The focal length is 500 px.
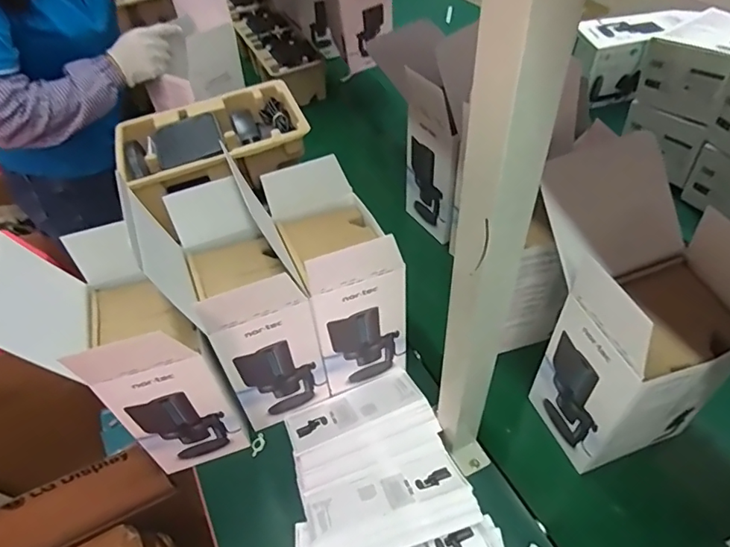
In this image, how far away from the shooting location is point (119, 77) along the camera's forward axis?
874mm

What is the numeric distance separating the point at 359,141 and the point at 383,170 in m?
0.10

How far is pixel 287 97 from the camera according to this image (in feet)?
2.12

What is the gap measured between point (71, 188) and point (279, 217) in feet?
1.96

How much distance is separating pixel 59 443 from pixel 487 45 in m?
1.37

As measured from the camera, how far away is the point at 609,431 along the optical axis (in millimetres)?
554

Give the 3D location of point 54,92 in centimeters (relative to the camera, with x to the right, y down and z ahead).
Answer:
(-50.9, -29.6, 79.7)

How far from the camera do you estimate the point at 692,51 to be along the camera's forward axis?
2.742ft

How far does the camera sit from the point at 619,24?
3.575 ft

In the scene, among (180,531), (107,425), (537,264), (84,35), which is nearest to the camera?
(537,264)

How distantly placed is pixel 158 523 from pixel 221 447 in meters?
0.48

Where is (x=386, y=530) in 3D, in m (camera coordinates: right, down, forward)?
(0.022, 0.276, 0.538)

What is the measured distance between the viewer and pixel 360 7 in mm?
1104

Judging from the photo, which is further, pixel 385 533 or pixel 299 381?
pixel 299 381

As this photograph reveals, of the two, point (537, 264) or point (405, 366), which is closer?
point (537, 264)

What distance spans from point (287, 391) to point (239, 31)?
1.07 m

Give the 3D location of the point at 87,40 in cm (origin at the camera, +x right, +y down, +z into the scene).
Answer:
(-49.3, -41.4, 86.7)

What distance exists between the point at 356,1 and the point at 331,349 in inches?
32.69

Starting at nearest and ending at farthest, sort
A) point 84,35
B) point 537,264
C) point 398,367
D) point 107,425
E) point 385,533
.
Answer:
point 385,533, point 537,264, point 398,367, point 84,35, point 107,425

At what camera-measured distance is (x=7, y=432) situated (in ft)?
3.75

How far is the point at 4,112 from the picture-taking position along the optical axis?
743 millimetres

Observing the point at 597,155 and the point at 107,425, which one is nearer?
the point at 597,155

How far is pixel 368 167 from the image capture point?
1290 mm
